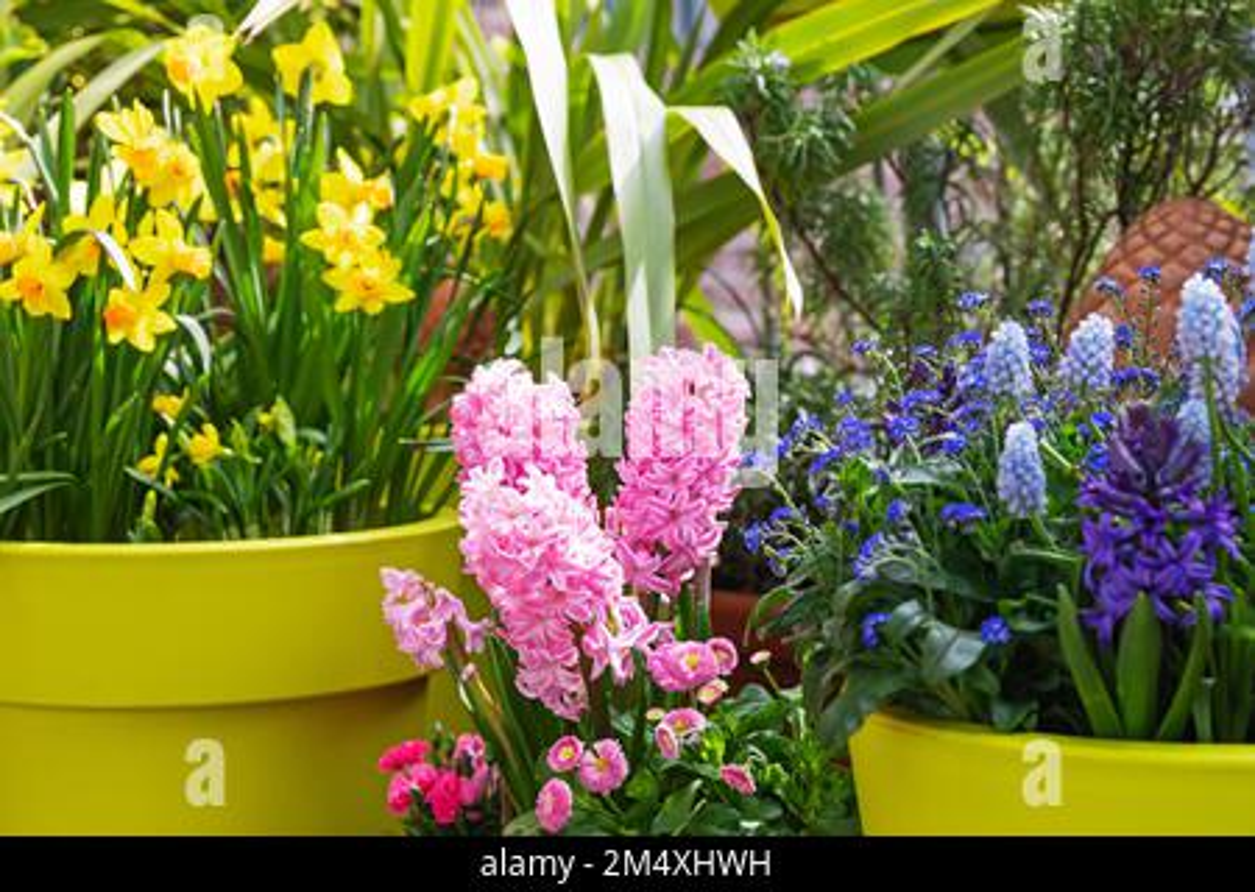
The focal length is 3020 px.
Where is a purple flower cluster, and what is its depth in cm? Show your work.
Location: (1153, 525)
Endpoints: (1153, 411), (1155, 611)
Size in pixels = sqrt((1155 - 1153)^2 + (611 - 411)^2) = 200 px
Actual size: about 10.0 cm
Distance = focal length * actual size / size in pixels = 3020 * 10.0 / 200 = 151.0 cm
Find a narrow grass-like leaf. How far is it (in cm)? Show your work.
Location: (1086, 673)
Endpoints: (1061, 589), (1111, 737)
Size in pixels = sqrt((1111 - 1061)^2 + (737 - 589)^2) = 156 px
Actual size: about 7.9 cm
Distance = focal length * actual size / size in pixels = 3020 * 7.9 / 156 = 152.9 cm
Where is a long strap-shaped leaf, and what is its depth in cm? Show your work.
Location: (640, 199)
Endpoints: (623, 54), (656, 349)
Size in pixels = sqrt((656 - 623)^2 + (349 - 54)^2) = 297 px
Actual size: about 20.4 cm
Distance = focal length * actual size / size in pixels = 3020 * 20.4 / 297 = 207.4 cm
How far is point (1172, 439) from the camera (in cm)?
150.1
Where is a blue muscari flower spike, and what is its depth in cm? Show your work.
Location: (1211, 341)
Endpoints: (1195, 277), (1225, 408)
Size in pixels = sqrt((1225 - 1195)^2 + (408 - 277)^2) = 134 px
Actual size: about 6.8 cm
Distance = focal length * actual size / size in pixels = 3020 * 6.8 / 134 = 153.3 cm
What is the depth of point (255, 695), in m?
1.905
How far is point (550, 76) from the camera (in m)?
2.116
